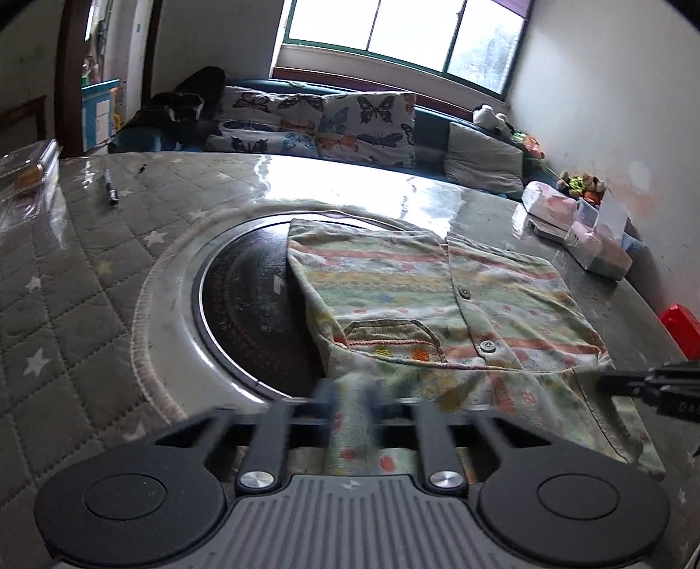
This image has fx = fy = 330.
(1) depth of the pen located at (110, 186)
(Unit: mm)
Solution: 313 mm
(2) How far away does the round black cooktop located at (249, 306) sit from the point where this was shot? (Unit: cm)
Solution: 23.5 cm
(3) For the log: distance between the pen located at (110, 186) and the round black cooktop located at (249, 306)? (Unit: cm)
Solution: 29.1 cm
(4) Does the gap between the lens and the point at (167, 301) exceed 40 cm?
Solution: no
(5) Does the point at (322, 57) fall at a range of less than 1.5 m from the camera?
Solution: no
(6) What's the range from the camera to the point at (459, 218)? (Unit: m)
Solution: 0.456 m
